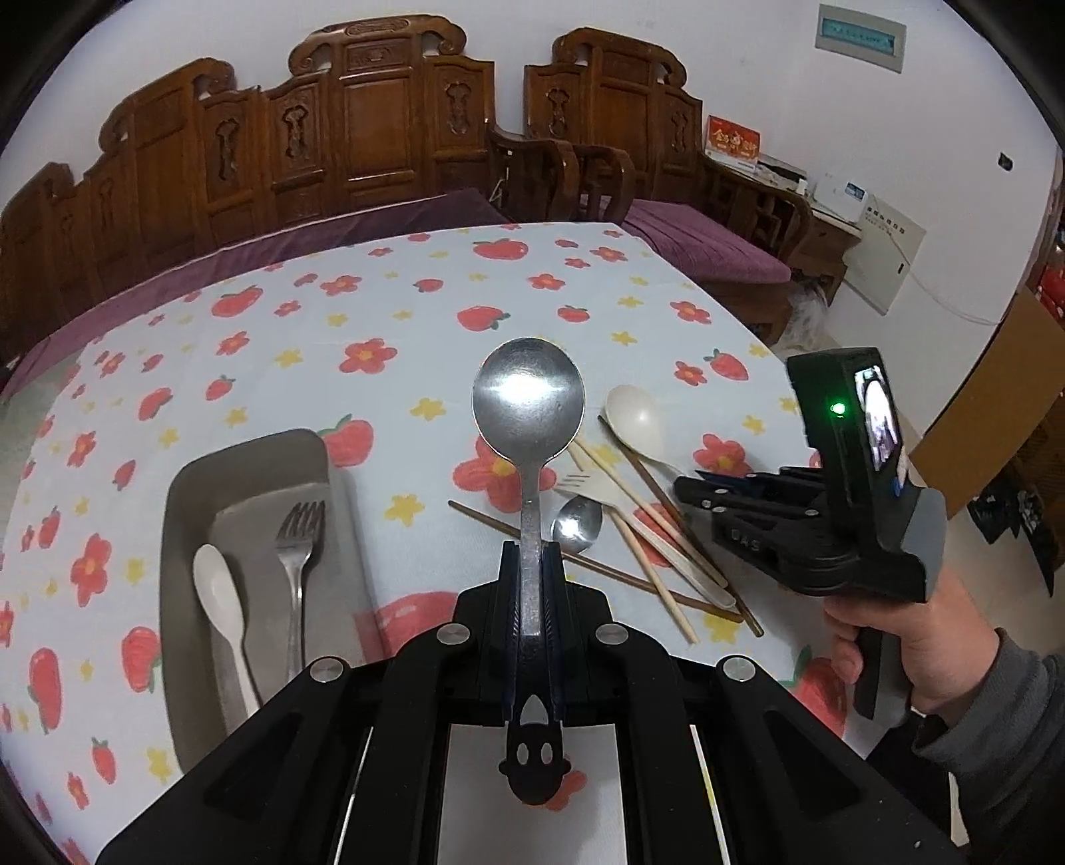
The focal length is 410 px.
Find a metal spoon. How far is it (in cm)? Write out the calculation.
Location: (578, 523)
Opposite edges: (558, 513), (597, 537)
Apparent span = √((597 − 558)² + (537 − 513)²) = 46 px
Physical span ≈ 2.9 cm
Distance from the camera = focal length × physical span ÷ apparent span = 410 × 2.9 ÷ 46 = 25.8 cm
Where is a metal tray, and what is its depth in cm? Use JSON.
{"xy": [231, 500], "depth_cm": 23.2}
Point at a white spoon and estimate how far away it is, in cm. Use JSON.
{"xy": [630, 410], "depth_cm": 31.1}
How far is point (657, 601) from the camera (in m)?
0.234
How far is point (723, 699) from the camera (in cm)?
5.9
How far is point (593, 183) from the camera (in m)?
0.783
